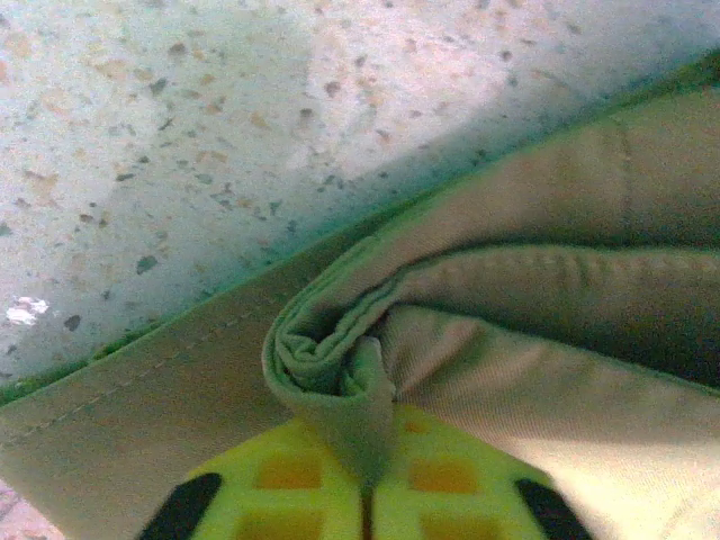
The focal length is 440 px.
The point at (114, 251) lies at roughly eight centimetres from the camera.
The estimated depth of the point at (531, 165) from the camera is eight centimetres.
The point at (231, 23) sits seven centimetres from the camera.
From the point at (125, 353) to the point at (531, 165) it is nine centimetres.
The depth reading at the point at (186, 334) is eight centimetres.
